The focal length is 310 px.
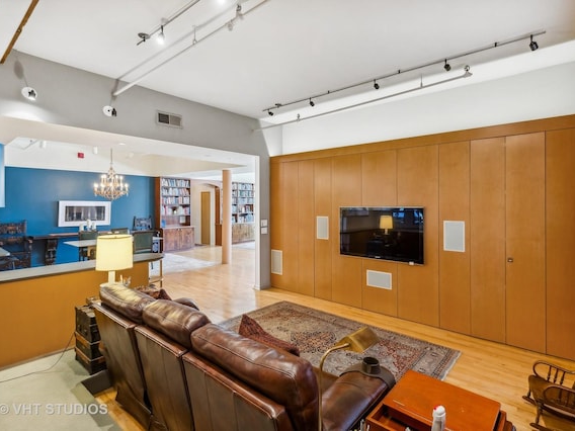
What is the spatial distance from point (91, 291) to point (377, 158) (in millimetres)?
4158

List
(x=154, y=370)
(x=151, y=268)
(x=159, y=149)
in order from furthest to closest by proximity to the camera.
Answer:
(x=151, y=268), (x=159, y=149), (x=154, y=370)

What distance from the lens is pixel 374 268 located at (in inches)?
183

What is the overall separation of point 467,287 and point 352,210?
1.84 metres

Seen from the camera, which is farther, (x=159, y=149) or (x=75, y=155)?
(x=75, y=155)

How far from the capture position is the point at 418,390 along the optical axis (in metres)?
1.81

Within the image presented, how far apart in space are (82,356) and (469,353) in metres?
4.04

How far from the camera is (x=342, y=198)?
498 centimetres

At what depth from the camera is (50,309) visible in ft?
11.0

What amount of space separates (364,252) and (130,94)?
12.8 ft

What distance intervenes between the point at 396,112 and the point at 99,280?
15.4 feet

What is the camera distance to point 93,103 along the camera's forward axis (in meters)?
3.62

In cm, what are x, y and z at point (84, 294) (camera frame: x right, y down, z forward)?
(-238, 93, 362)

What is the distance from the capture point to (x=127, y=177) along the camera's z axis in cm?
1001

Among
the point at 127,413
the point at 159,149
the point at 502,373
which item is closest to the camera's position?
the point at 127,413

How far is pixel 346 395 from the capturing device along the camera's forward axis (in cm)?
168

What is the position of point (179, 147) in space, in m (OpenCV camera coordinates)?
(-1.66, -1.05, 4.76)

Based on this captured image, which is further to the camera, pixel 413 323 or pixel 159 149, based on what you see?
pixel 159 149

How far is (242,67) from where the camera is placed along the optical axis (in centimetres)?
354

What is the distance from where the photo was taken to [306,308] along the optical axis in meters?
4.86

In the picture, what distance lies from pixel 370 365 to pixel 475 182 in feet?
9.57

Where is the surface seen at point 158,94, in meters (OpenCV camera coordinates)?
(-1.77, -1.66, 4.23)

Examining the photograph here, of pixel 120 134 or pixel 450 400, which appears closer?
pixel 450 400
